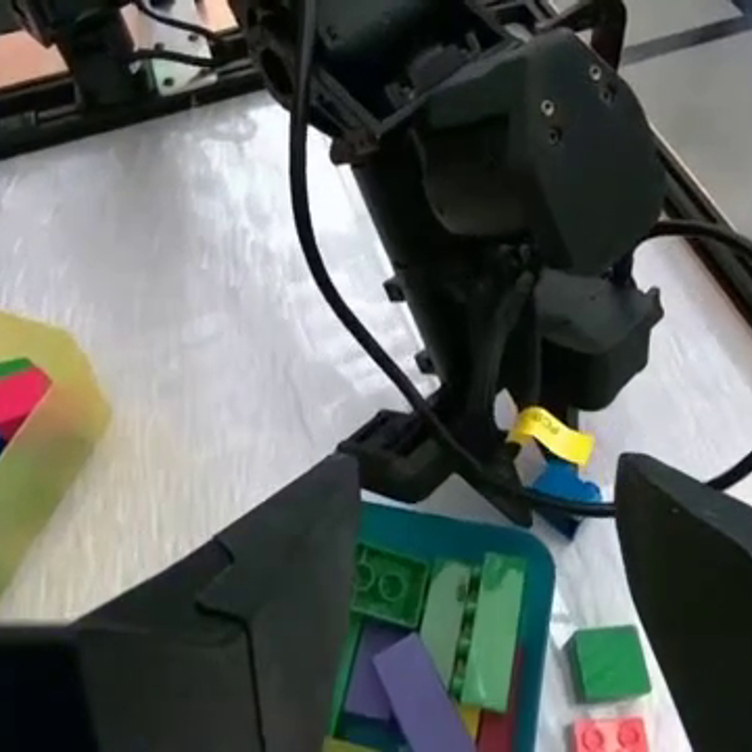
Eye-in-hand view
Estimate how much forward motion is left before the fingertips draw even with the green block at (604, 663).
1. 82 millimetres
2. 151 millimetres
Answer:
2. 151 millimetres
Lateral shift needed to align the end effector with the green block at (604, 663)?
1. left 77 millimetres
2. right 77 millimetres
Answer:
2. right 77 millimetres
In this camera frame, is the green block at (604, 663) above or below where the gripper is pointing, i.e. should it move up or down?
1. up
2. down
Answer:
2. down
